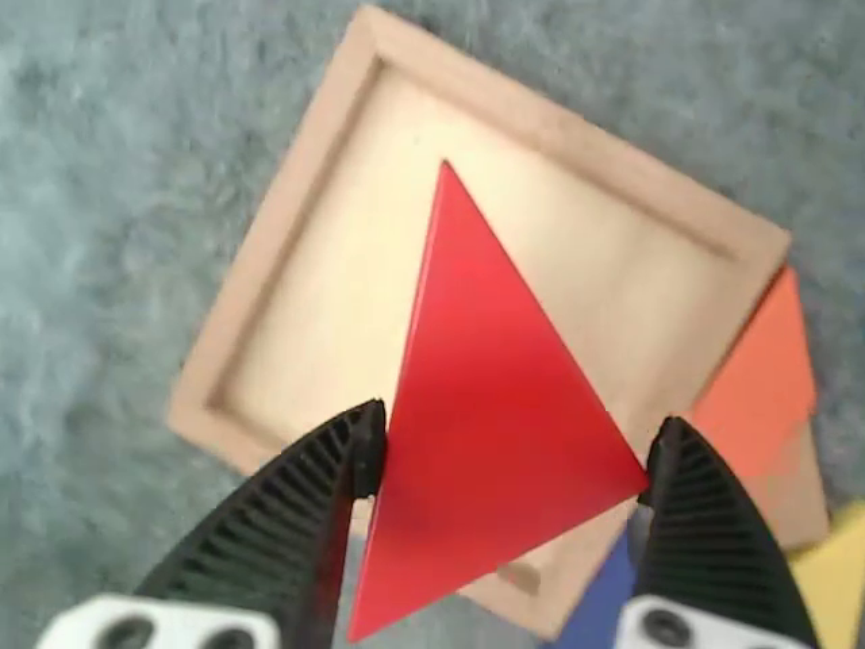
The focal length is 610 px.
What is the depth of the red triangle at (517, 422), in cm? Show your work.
Physical size ≈ 4.3 cm
Opposite edges: (395, 400), (626, 443)
Size in the image = √((626 - 395)² + (443 - 400)²) = 235 px
Distance from the camera = focal length · physical size / size in the image = 610 · 4.3 / 235 = 11.2 cm
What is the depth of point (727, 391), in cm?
15.6
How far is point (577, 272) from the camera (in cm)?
16.3
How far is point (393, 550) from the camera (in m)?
0.122
